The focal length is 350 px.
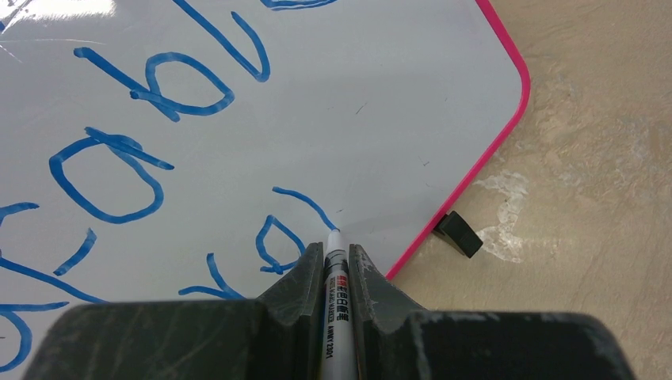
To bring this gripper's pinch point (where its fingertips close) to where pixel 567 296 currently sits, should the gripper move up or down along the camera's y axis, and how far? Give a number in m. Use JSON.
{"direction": "down", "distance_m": 0.035}

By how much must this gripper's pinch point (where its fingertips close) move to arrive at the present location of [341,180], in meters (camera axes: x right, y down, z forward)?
(0.002, -0.033, 0.025)

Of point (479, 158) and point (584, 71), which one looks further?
point (584, 71)

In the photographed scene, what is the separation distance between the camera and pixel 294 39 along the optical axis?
144mm

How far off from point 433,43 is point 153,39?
4.85 inches

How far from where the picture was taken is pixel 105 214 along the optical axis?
0.458 ft

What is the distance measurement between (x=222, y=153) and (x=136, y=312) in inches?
4.83

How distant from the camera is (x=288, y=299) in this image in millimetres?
84

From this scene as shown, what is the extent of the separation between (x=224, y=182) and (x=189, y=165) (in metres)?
0.016

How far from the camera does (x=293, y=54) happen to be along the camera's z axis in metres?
0.146

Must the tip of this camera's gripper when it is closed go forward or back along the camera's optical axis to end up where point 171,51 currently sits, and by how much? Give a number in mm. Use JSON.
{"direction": "back", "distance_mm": 19}

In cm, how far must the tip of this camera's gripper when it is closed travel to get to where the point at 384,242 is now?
5.5

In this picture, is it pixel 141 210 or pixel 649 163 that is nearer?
pixel 141 210

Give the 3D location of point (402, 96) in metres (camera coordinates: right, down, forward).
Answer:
(0.030, -0.049, 0.171)

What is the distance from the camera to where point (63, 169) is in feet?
0.424

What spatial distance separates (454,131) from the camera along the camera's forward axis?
0.189 meters

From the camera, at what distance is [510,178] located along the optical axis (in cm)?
22.5

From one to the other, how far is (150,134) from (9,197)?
2.15 inches

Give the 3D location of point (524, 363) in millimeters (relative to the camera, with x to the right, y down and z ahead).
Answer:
(17, 16, 31)

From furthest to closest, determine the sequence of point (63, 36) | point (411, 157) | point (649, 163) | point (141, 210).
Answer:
point (649, 163) → point (411, 157) → point (141, 210) → point (63, 36)

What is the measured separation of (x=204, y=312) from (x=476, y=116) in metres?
0.189

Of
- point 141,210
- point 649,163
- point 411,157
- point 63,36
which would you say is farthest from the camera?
point 649,163

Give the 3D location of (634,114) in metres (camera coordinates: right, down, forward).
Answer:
(0.183, -0.050, 0.213)

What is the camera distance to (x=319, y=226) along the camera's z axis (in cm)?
17.8

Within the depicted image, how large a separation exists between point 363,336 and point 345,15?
0.434ft

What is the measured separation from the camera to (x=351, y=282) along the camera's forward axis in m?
0.107

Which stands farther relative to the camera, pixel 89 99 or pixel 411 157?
pixel 411 157
